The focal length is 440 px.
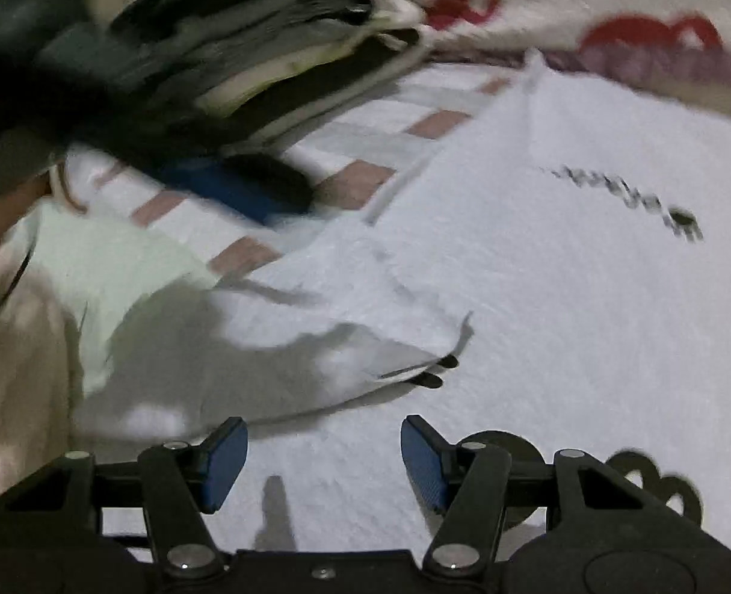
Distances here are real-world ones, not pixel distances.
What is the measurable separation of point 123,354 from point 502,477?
30.1 cm

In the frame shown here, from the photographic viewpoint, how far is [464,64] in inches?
23.28

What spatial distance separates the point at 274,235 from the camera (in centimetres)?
37.6

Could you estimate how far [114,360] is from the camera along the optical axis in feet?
0.966

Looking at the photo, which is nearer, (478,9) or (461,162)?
(461,162)

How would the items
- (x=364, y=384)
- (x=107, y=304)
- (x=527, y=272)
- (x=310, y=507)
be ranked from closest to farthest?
(x=310, y=507) → (x=364, y=384) → (x=527, y=272) → (x=107, y=304)

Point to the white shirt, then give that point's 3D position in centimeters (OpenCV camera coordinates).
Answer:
[565, 293], at (13.0, -0.4, 26.8)

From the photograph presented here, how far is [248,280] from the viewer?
1.084ft

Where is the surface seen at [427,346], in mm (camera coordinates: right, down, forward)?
(36, 29, 258)

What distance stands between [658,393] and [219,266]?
33.8 cm

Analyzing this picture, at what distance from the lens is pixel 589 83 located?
0.467 meters

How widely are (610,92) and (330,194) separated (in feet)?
1.239

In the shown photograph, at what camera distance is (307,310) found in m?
0.293

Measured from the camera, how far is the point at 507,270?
29.4 cm

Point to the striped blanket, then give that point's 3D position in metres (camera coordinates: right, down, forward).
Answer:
[373,179], at (0.009, -0.112, 0.411)

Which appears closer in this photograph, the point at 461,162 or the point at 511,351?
the point at 511,351

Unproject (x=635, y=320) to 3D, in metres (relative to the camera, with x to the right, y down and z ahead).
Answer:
(0.171, 0.012, 0.242)

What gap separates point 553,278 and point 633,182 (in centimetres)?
15.9

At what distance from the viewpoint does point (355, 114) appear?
1.738 ft
